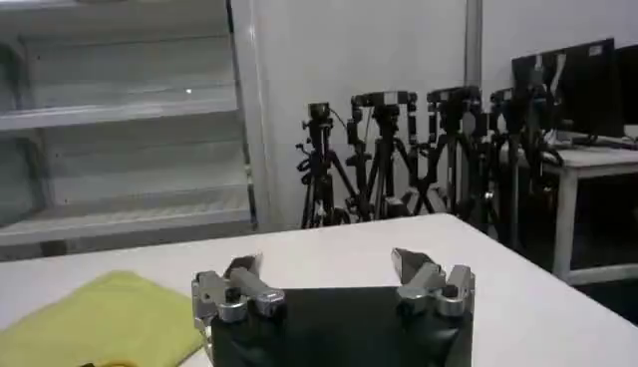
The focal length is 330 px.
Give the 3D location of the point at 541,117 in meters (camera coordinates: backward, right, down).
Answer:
(-1.264, 0.846, -0.280)

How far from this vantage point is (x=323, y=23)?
5.089 feet

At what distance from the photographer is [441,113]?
51.14 inches

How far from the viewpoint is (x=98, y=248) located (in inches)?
56.12

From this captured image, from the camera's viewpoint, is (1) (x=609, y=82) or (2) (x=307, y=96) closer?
(1) (x=609, y=82)

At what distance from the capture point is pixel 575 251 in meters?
1.308

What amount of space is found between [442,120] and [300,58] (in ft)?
2.373

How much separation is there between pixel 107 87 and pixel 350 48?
1.089 metres

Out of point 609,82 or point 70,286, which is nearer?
point 70,286

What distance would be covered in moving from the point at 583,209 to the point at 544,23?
3.370 ft

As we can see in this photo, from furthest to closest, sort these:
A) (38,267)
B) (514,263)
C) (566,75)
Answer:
(566,75), (38,267), (514,263)

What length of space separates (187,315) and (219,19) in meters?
1.183

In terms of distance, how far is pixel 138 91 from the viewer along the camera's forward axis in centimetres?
138.7

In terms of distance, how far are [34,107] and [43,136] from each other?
121 mm

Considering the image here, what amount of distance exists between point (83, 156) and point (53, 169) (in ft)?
0.449

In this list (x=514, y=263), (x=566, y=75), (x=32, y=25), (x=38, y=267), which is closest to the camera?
(x=514, y=263)

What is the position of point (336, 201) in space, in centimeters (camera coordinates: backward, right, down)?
(-148.2, 6.0, 5.5)

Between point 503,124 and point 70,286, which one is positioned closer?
point 70,286

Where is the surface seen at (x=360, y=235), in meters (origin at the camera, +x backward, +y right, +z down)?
(-0.642, 0.072, 0.089)

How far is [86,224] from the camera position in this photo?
1086 millimetres

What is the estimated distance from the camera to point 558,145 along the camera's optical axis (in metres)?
1.554

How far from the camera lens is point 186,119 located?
55.02 inches

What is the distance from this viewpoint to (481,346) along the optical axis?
328 mm
